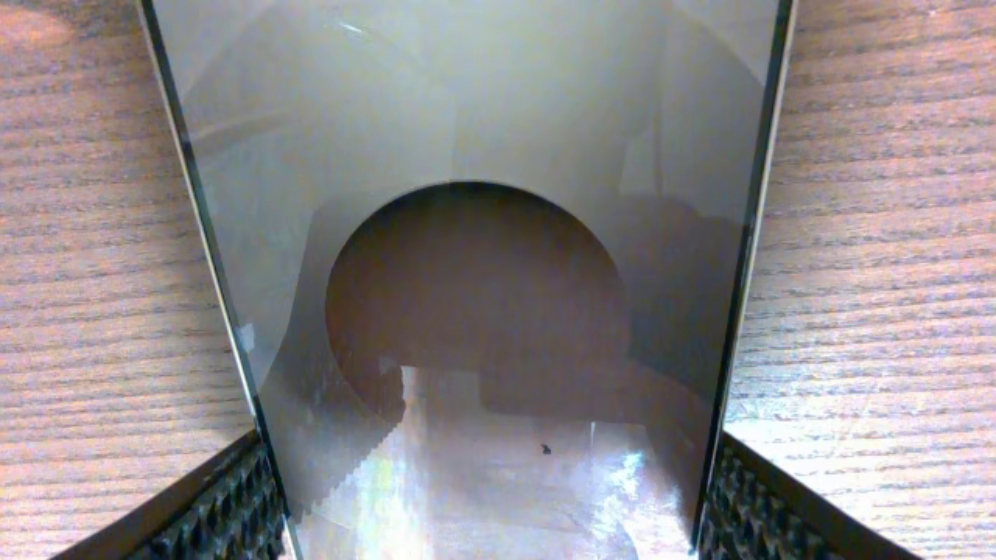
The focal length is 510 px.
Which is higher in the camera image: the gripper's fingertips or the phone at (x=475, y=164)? the phone at (x=475, y=164)
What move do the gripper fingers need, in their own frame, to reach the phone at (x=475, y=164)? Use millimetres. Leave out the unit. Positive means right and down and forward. [-3, -56, -3]
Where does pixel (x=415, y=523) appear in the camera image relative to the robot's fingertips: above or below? below
